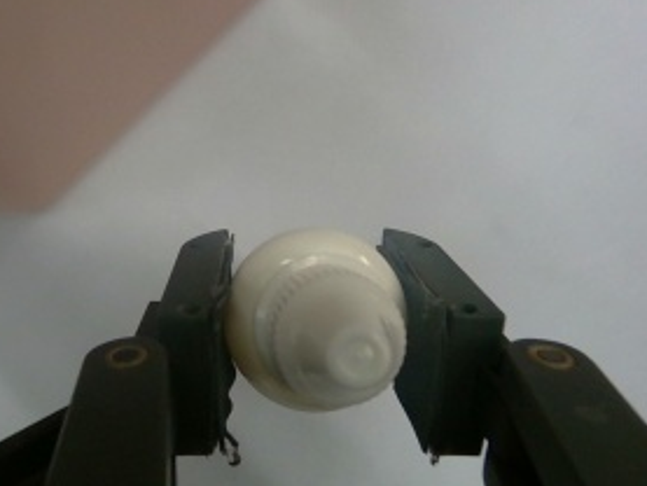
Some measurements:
Operator: What is the true 3D distance from the spot at (517, 351) to the white table cover near (587, 113)?
A. 78 millimetres B. 236 millimetres C. 113 millimetres D. 163 millimetres
Robot: D. 163 millimetres
Operator: How far away does the white table cover near (587, 113) sit from the point where this was shot?
A. 362 millimetres B. 118 millimetres C. 206 millimetres
Robot: C. 206 millimetres
Operator: As seen in the photo, which lies farther from the camera: the spot at (176, 311) or the spot at (211, 171)?
A. the spot at (176, 311) B. the spot at (211, 171)
Robot: B. the spot at (211, 171)
Operator: Looking at this photo, what's the depth of the spot at (230, 66)?
A. 388 millimetres B. 186 millimetres C. 268 millimetres D. 128 millimetres
Robot: B. 186 millimetres
